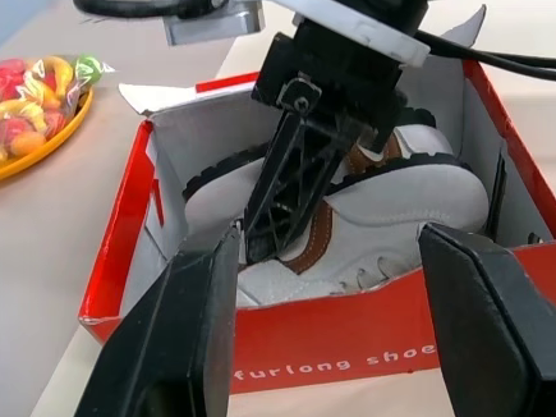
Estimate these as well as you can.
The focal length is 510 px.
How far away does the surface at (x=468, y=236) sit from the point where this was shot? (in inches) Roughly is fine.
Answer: 4 in
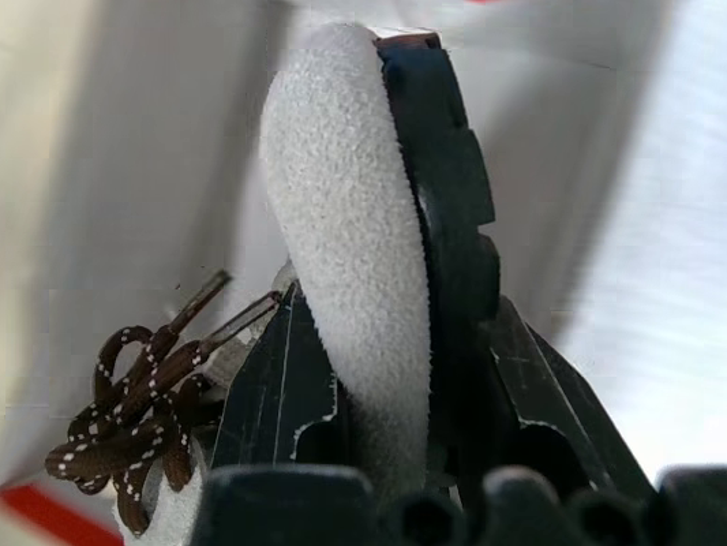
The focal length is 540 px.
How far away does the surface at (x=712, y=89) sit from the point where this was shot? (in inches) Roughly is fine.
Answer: 6 in
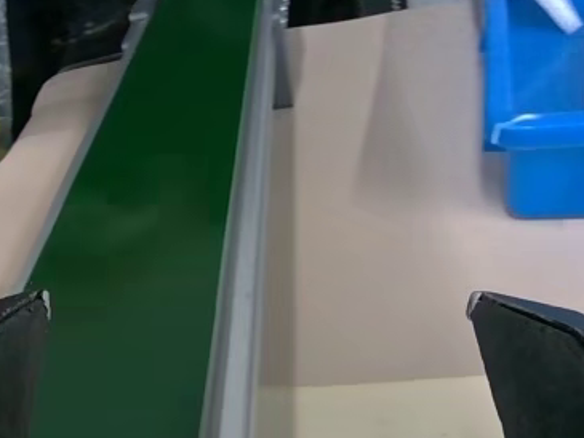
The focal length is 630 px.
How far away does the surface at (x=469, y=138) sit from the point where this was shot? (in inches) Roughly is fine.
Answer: 15 in
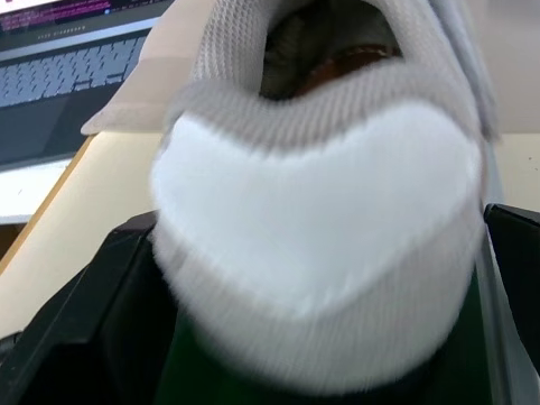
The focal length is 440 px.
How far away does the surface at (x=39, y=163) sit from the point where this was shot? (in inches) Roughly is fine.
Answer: 16 in
